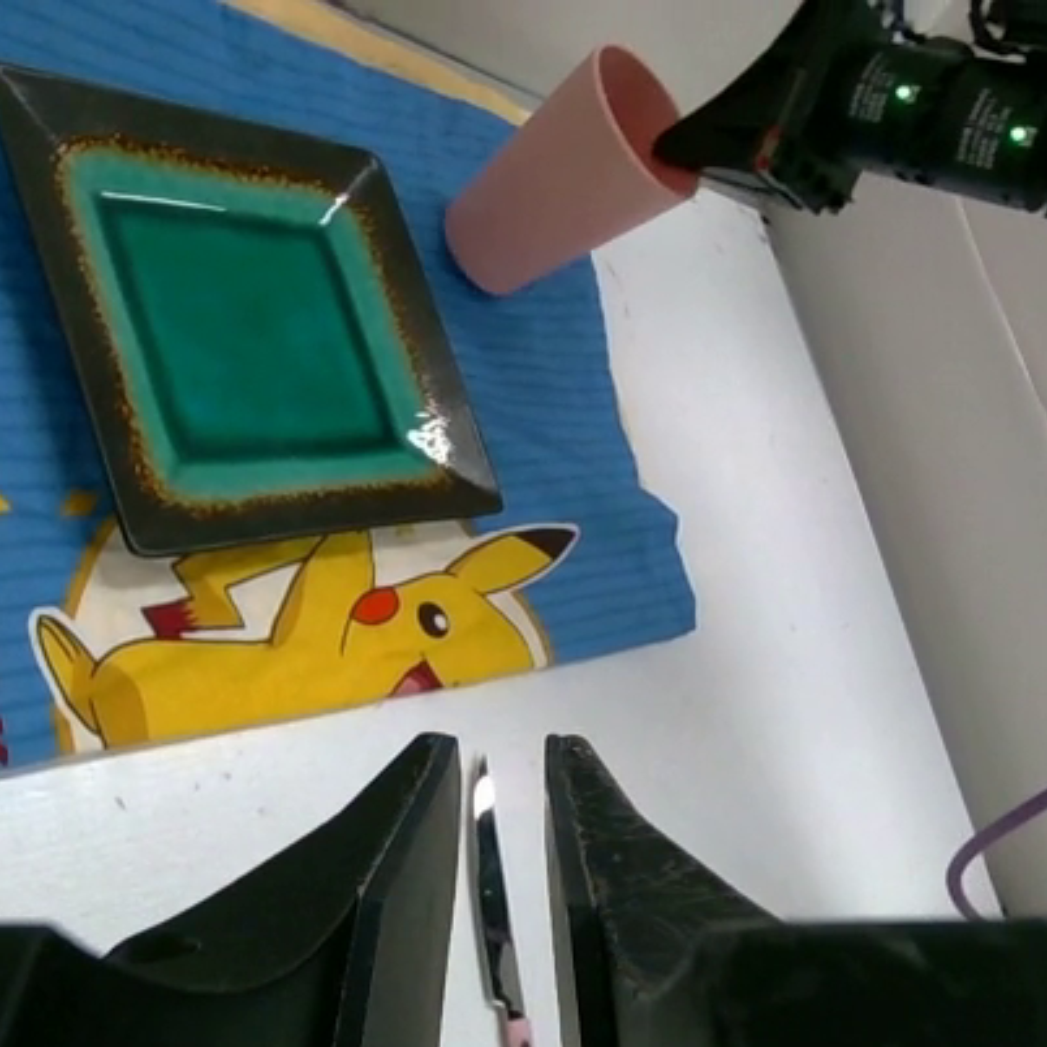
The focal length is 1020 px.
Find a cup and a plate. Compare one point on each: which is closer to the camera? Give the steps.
Cup: pixel (558, 207), depth ~ 53.4 cm
Plate: pixel (243, 316), depth ~ 46.1 cm
Depths: 46.1 < 53.4
Closer: plate
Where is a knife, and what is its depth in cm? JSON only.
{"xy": [498, 938], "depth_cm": 46.1}
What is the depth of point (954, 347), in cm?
87.1
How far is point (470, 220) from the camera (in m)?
0.567
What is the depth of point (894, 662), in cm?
83.4
